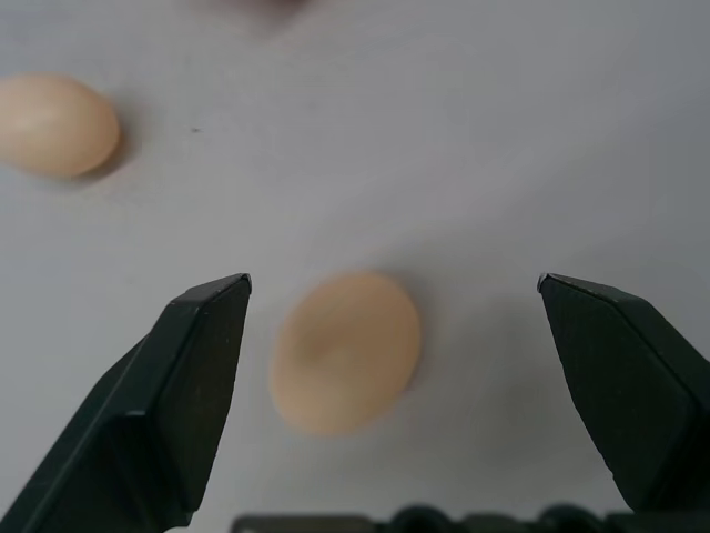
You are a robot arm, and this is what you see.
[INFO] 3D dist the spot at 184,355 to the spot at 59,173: 13 cm.
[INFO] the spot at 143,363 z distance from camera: 6 cm.
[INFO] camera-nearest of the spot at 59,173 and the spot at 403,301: The spot at 403,301.
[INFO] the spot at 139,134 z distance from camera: 18 cm.
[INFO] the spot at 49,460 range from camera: 6 cm.
